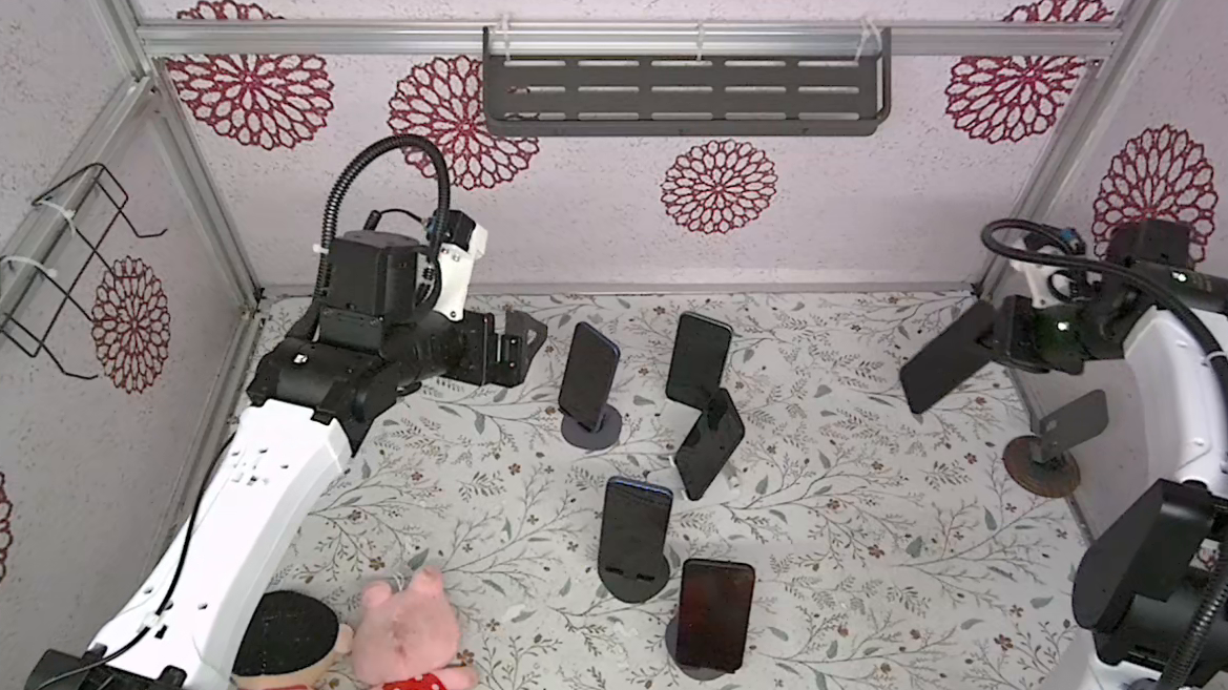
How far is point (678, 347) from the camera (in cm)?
101.4
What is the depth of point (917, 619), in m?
0.905
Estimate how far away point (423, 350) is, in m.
0.637
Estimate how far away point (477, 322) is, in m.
0.669
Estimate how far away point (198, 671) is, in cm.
41.6
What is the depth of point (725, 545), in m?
0.964
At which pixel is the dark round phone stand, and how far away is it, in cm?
(704, 673), 84.6 cm
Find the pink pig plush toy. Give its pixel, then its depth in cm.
(407, 629), 81.7 cm
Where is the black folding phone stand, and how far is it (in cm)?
(700, 455), 110.4 cm
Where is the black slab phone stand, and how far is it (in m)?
(629, 567), 0.889 m
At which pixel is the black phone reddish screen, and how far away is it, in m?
(715, 604), 0.790 m
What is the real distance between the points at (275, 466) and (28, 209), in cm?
52.5
